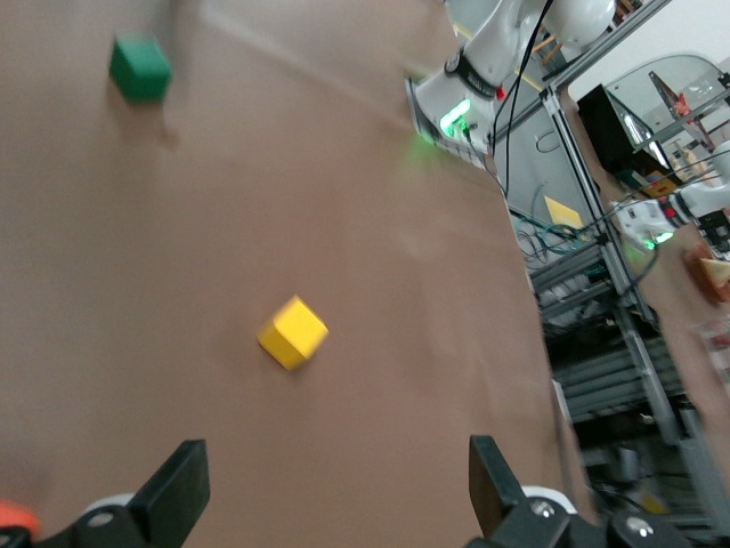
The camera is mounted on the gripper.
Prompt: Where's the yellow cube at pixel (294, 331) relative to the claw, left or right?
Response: The answer is left.

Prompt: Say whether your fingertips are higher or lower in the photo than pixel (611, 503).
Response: In the photo, the fingertips appear higher than pixel (611, 503).

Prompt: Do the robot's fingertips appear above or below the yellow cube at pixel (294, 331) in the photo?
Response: In the photo, the robot's fingertips are below the yellow cube at pixel (294, 331).

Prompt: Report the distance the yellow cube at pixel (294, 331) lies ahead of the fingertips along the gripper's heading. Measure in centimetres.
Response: 32.6 centimetres.

